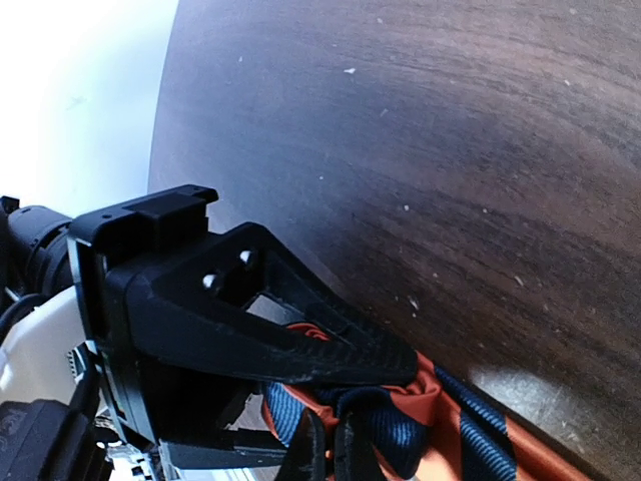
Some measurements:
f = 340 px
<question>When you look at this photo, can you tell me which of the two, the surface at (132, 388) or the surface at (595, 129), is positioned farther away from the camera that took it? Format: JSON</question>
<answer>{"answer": "surface at (132, 388)"}</answer>
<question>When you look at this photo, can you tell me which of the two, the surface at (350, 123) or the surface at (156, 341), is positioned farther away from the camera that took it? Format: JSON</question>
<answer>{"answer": "surface at (350, 123)"}</answer>
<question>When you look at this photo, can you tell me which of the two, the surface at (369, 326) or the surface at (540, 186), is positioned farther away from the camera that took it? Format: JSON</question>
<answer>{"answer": "surface at (369, 326)"}</answer>
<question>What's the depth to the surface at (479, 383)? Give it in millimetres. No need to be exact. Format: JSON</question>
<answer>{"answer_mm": 84}</answer>
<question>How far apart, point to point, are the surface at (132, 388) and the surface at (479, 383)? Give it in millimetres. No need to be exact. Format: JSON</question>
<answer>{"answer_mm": 106}</answer>
